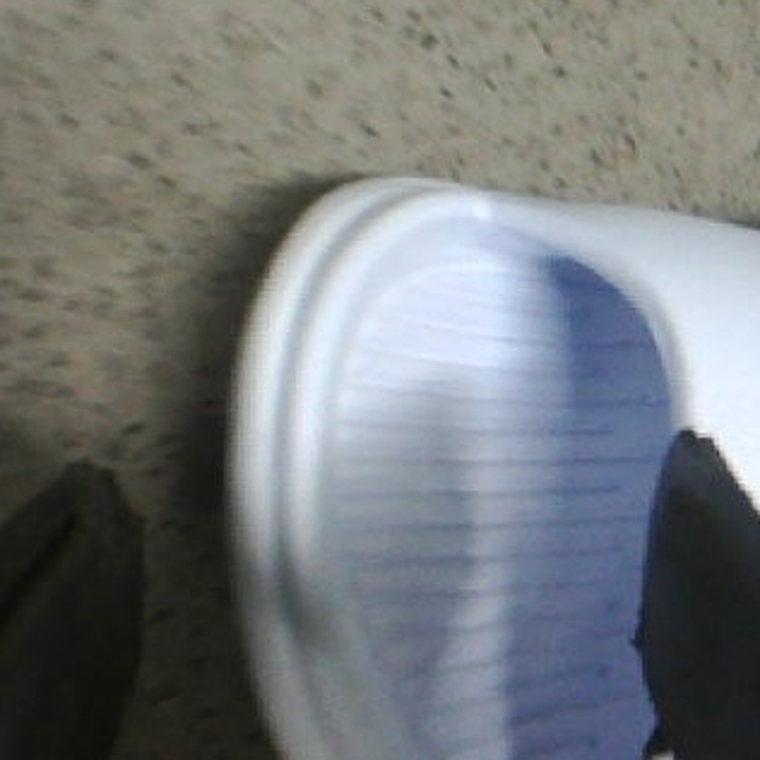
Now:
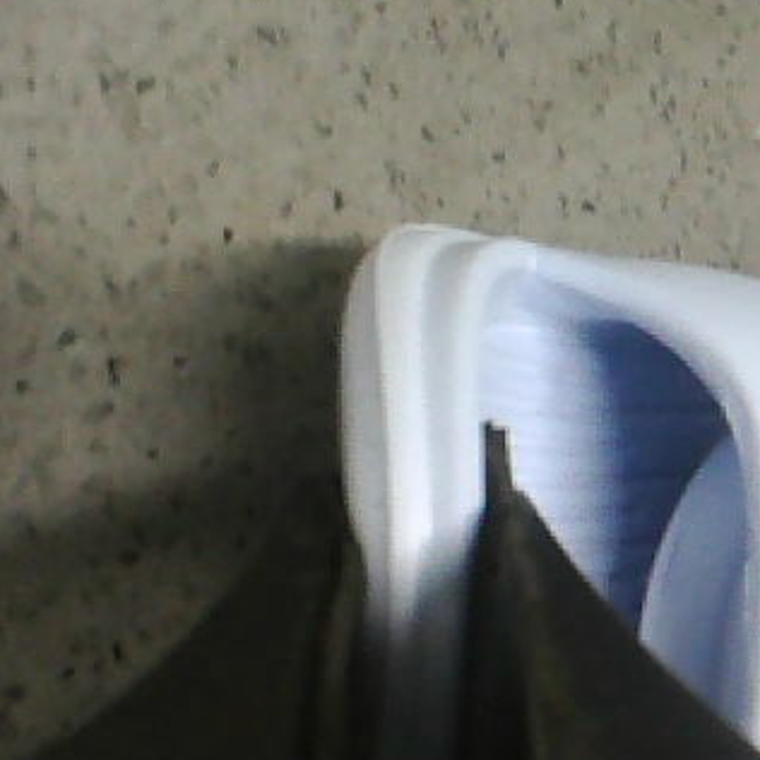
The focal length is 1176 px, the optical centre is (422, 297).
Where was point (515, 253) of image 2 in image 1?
moved
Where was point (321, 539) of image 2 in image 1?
on the gripper
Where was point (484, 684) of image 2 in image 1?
on the gripper
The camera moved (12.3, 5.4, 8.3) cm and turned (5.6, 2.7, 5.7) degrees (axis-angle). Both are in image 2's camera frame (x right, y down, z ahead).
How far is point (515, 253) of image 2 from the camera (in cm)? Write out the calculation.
In image 1: it moved, so can't triangulate
Estimated depth ≈ 15.0 cm
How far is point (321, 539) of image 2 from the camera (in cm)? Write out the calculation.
In image 1: it moves with the camera, so can't triangulate
Estimated depth ≈ 10.8 cm
